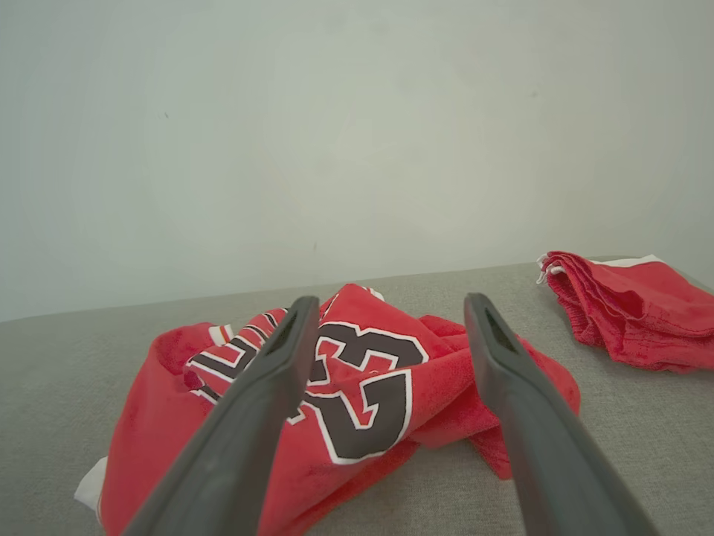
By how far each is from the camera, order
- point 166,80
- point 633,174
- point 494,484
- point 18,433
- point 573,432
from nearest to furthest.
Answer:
point 573,432
point 494,484
point 18,433
point 633,174
point 166,80

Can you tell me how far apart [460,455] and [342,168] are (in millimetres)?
494

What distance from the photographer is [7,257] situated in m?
0.767

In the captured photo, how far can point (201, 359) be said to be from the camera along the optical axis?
21.3cm

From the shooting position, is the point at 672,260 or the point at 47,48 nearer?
the point at 672,260

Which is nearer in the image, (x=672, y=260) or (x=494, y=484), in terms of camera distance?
(x=494, y=484)

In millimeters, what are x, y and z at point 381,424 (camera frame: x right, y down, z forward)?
(11, 73, 163)

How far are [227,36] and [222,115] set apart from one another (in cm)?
10.9

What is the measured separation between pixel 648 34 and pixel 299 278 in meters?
0.665

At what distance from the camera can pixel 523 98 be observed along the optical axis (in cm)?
53.3

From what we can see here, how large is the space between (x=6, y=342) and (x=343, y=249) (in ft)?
1.555

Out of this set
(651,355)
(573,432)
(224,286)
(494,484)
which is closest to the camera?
(573,432)

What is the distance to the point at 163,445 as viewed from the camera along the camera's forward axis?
8.33 inches

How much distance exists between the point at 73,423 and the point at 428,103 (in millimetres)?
565

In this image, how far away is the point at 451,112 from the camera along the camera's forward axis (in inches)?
21.89

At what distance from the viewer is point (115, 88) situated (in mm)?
625

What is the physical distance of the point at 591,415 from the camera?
216mm

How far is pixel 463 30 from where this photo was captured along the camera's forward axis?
1.702ft

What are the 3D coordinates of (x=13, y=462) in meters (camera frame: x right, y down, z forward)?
(-0.258, 0.146, 0.278)

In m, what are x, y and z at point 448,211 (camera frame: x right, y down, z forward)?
(0.153, -0.095, 0.606)

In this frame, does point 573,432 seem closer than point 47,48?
Yes

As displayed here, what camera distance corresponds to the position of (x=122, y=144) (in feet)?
2.144

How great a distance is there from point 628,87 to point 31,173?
39.15 inches
